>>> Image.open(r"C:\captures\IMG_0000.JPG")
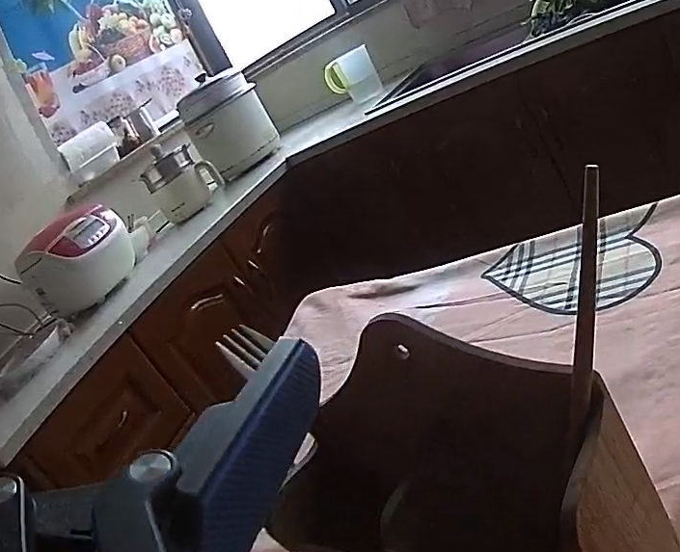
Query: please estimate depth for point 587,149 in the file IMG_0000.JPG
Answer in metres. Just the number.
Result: 1.28
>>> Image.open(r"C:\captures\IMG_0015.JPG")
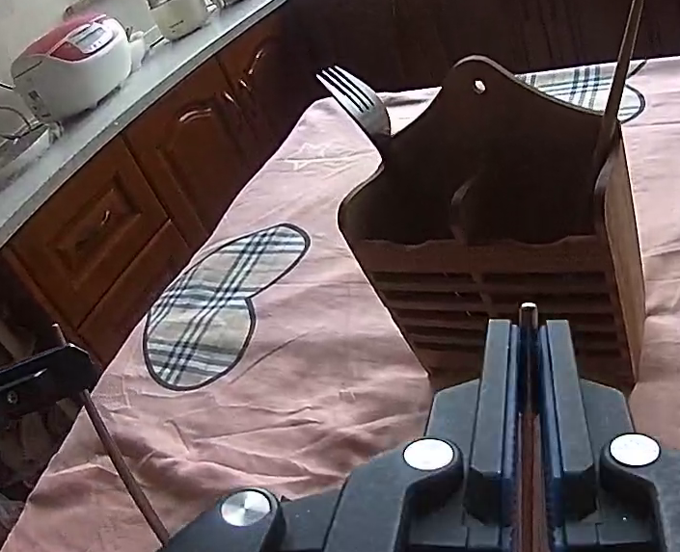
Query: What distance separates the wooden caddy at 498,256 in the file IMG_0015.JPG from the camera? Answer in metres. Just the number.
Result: 0.29
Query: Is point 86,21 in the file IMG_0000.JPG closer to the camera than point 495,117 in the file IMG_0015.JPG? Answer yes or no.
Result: No
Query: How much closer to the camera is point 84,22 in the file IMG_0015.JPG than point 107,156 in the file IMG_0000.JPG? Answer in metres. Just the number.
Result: 0.54
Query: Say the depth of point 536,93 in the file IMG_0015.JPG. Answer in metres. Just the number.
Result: 0.29
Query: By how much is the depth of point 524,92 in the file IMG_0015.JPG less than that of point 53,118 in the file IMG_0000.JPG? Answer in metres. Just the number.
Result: 1.57
